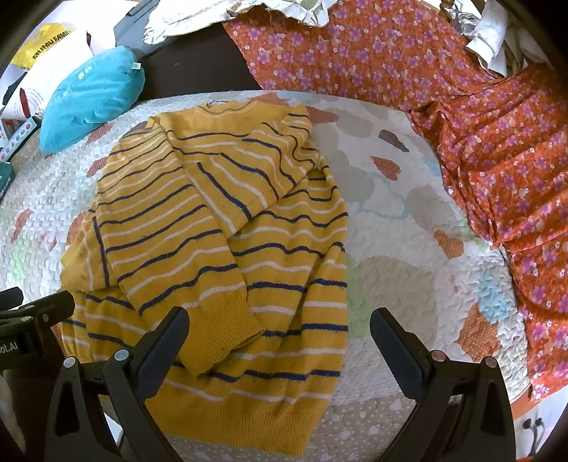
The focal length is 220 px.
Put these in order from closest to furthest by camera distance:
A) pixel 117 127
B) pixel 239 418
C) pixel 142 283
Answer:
pixel 239 418 < pixel 142 283 < pixel 117 127

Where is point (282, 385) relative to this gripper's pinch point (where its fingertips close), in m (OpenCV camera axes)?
(0.000, 0.069, 0.011)

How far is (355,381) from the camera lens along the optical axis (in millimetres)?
165

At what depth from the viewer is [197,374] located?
136 mm

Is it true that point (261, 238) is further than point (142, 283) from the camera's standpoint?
Yes

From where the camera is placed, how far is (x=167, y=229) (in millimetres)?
212

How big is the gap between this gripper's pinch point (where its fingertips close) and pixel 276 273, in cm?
6.1

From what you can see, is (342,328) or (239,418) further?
(342,328)

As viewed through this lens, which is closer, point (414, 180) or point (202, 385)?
point (202, 385)

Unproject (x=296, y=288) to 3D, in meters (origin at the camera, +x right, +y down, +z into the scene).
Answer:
(0.014, 0.037, 0.183)

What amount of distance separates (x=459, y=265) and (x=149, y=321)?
14.73 inches

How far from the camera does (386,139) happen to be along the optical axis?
1.250ft

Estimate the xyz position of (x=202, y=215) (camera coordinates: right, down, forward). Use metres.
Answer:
(-0.081, -0.030, 0.219)

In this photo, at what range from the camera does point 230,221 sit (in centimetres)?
21.9

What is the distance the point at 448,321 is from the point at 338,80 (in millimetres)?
572

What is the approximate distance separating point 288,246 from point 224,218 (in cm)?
7.4

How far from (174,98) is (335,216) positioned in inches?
21.87

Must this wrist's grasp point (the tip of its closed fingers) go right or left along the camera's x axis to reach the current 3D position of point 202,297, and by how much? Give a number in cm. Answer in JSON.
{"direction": "left", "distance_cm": 6.7}

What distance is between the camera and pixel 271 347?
160mm

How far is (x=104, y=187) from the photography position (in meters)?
0.243

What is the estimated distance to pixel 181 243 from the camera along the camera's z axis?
0.198 metres

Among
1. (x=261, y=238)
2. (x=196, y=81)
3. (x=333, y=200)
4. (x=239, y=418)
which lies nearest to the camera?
(x=239, y=418)

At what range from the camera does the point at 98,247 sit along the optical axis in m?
0.183

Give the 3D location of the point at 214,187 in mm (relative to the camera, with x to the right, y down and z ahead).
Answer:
(-82, -72, 257)

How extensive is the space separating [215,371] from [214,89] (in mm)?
632

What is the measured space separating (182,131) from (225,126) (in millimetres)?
78

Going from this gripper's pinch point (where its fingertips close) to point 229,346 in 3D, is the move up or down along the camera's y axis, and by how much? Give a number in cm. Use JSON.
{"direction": "down", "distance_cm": 3.8}
